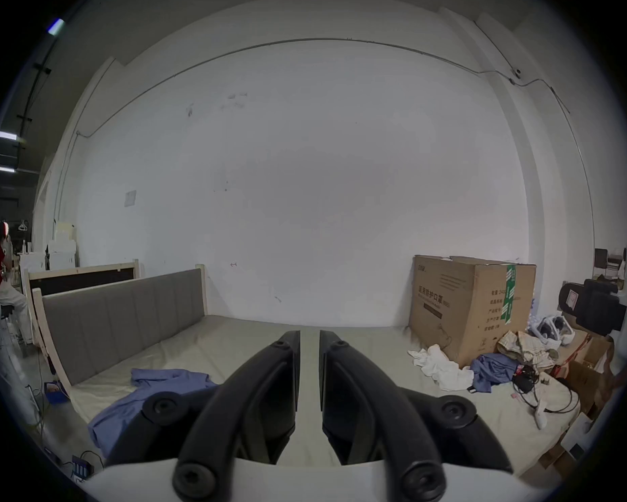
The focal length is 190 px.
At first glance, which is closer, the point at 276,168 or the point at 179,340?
the point at 179,340

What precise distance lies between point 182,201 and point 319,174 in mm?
1130

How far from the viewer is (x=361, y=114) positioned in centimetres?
116.7

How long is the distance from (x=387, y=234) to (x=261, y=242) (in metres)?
0.840

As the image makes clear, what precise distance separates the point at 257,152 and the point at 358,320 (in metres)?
1.390

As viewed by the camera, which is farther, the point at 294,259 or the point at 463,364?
the point at 294,259

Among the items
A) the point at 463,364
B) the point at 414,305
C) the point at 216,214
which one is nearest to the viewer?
the point at 463,364

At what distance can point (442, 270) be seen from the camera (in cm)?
83.4

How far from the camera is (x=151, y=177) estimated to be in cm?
134.0

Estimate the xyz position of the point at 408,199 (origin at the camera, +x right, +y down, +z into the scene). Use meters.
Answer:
(0.645, -0.350, 1.166)

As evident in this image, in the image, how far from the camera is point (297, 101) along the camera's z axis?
47.50 inches

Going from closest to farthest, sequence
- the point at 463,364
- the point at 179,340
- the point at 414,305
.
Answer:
the point at 463,364 → the point at 179,340 → the point at 414,305

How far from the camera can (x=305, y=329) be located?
1164 millimetres

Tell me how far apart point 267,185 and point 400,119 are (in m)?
1.127

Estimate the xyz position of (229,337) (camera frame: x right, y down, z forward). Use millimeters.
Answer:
(-484, 504, 974)

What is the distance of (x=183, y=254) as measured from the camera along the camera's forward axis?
1.326 meters

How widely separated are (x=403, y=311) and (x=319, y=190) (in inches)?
39.40

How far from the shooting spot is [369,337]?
1042 mm

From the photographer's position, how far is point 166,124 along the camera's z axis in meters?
1.314

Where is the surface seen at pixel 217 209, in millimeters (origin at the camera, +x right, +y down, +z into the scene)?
(-708, -305, 1288)

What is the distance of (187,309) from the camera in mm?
1065

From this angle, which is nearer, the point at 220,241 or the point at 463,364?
the point at 463,364

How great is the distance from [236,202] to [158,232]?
855 mm
